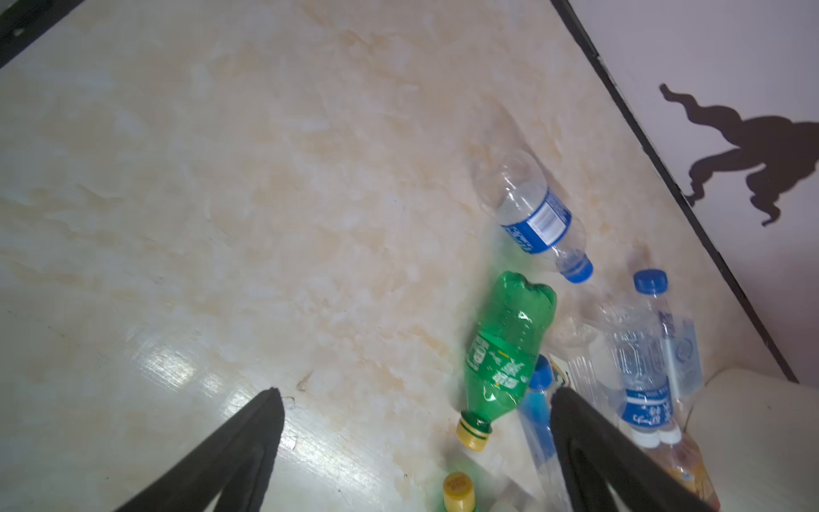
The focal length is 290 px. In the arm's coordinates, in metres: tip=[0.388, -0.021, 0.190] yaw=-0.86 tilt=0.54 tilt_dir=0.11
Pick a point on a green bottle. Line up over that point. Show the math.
Green bottle: at (518, 313)
Going straight down, the gripper lands at: (348, 297)
Gap right in the image ≈ 0.149 m
Gap up in the image ≈ -0.015 m
Image right, in the arm's axes = (cos(yaw), sin(yaw)) = (cos(-0.86), sin(-0.86)) = (0.652, -0.758)
Image up, in the arm's axes = (-sin(yaw), cos(yaw)) = (0.758, 0.652)
Move = gap right × image right + gap up × image up = 0.149 × (0.652, -0.758) + (-0.015) × (0.758, 0.652) = (0.086, -0.123) m
New position = tip + move = (0.388, -0.021) + (0.086, -0.123) = (0.474, -0.144) m
Distance to move = √(0.086² + (-0.123)²) = 0.150 m
Lined up before moving (within 0.02 m)? 0.150 ≥ 0.02, so no
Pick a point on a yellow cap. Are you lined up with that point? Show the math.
Yellow cap: at (473, 438)
Going straight down, the gripper lands at: (348, 297)
Gap right in the image ≈ 0.110 m
Gap up in the image ≈ -0.128 m
Image right, in the arm's axes = (cos(yaw), sin(yaw)) = (cos(-0.86), sin(-0.86)) = (0.652, -0.758)
Image up, in the arm's axes = (-sin(yaw), cos(yaw)) = (0.758, 0.652)
Move = gap right × image right + gap up × image up = 0.110 × (0.652, -0.758) + (-0.128) × (0.758, 0.652) = (-0.025, -0.167) m
New position = tip + move = (0.388, -0.021) + (-0.025, -0.167) = (0.363, -0.188) m
Distance to move = √((-0.025)² + (-0.167)²) = 0.169 m
Lined up (within 0.02 m)? 0.169 ≥ 0.02, so no
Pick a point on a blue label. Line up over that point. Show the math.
Blue label: at (649, 409)
Going straight down, the gripper lands at: (348, 297)
Gap right in the image ≈ 0.323 m
Gap up in the image ≈ -0.131 m
Image right, in the arm's axes = (cos(yaw), sin(yaw)) = (cos(-0.86), sin(-0.86)) = (0.652, -0.758)
Image up, in the arm's axes = (-sin(yaw), cos(yaw)) = (0.758, 0.652)
Move = gap right × image right + gap up × image up = 0.323 × (0.652, -0.758) + (-0.131) × (0.758, 0.652) = (0.111, -0.330) m
New position = tip + move = (0.388, -0.021) + (0.111, -0.330) = (0.499, -0.351) m
Distance to move = √(0.111² + (-0.330)²) = 0.348 m
Lined up before moving (within 0.02 m)? 0.348 ≥ 0.02, so no
